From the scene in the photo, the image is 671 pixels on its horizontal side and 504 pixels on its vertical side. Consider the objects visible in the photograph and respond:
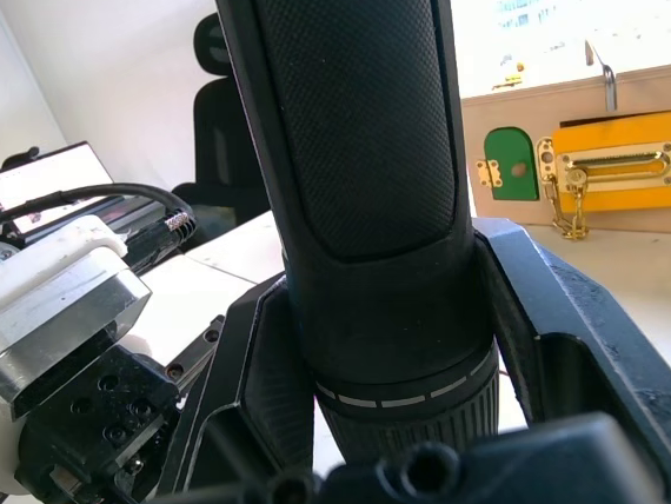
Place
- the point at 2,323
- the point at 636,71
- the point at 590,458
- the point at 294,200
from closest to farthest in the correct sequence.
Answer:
1. the point at 590,458
2. the point at 294,200
3. the point at 2,323
4. the point at 636,71

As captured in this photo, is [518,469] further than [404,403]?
No

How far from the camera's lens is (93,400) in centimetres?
12.8

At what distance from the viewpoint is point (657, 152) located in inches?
12.67

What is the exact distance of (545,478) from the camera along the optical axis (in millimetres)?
45

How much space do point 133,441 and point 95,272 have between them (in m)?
0.051

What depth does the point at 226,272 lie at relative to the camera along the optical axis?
0.572m

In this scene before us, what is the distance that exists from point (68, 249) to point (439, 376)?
9.0 centimetres

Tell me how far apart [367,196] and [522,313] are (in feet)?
0.086

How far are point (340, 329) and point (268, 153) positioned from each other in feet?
0.099

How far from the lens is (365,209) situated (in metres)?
0.066

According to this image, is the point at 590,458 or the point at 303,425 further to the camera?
the point at 303,425

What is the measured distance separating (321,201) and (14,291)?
81mm

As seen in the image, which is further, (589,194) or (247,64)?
(589,194)

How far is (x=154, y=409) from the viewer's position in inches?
5.17

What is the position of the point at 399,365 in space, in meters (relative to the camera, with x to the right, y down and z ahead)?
(0.011, 0.019, 0.077)

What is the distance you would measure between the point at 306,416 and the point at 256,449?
0.73 inches

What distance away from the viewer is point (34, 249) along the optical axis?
4.29 inches

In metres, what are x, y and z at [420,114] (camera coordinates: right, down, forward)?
(0.012, -0.019, 0.062)

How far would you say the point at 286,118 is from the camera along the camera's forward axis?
0.203ft

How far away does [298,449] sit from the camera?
7.4 centimetres

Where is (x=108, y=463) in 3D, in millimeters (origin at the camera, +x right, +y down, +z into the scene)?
(-61, 57, 123)

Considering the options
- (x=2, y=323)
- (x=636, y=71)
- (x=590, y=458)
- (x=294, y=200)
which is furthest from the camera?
(x=636, y=71)
